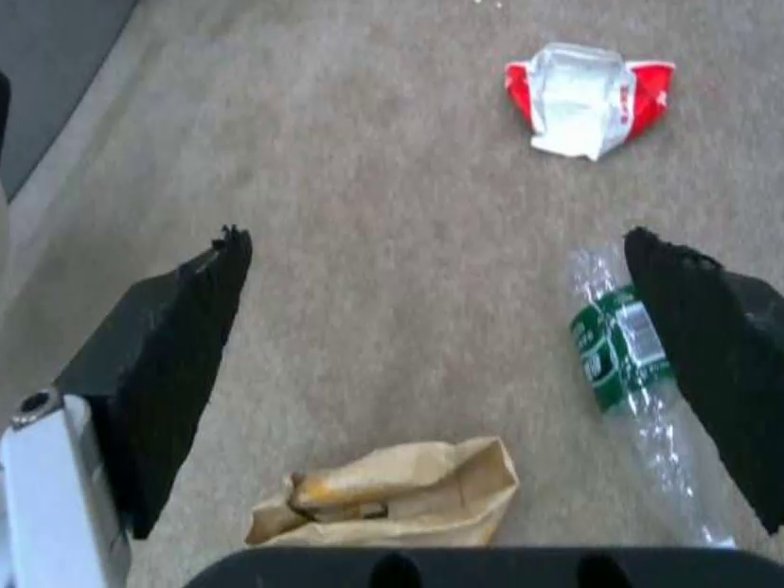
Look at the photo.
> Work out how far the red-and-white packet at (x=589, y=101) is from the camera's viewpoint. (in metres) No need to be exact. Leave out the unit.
0.44
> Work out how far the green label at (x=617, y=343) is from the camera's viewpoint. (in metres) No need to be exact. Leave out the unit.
0.31
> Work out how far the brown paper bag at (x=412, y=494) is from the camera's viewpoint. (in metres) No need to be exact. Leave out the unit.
0.32
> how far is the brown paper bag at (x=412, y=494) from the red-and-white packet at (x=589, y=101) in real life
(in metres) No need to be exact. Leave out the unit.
0.31
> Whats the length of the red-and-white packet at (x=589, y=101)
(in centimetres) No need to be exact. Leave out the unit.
14
